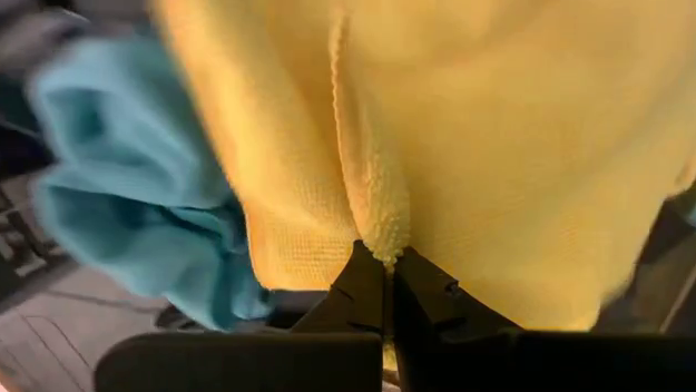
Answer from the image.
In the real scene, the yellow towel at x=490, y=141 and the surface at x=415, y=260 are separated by 8.3 centimetres, point to point.
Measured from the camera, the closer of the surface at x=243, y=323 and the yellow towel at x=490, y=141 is the yellow towel at x=490, y=141.
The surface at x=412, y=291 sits 7.3 centimetres from the camera.
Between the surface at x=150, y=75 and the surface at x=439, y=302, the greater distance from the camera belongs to the surface at x=150, y=75.
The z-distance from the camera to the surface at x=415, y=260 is 9.0 centimetres.
